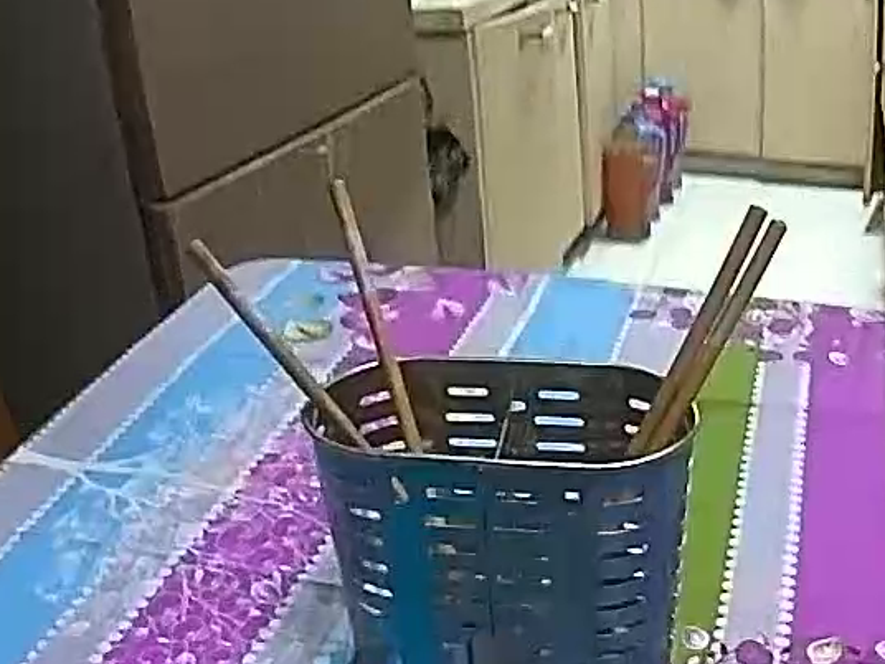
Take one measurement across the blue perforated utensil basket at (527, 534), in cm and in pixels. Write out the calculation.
True span ≈ 14.0 cm
Opposite edges: (330, 524), (679, 547)
Apparent span = sqrt((679 - 330)^2 + (547 - 524)^2) = 350 px
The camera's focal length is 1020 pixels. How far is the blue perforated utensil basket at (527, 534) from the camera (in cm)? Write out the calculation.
Distance from the camera = focal length * true span / apparent span = 1020 * 14.0 / 350 = 40.8 cm
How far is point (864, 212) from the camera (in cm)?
285.6
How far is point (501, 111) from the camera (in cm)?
196.9
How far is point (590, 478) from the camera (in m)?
0.36
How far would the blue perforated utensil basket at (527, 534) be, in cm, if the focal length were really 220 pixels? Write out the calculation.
Distance from the camera = focal length * true span / apparent span = 220 * 14.0 / 350 = 8.8 cm
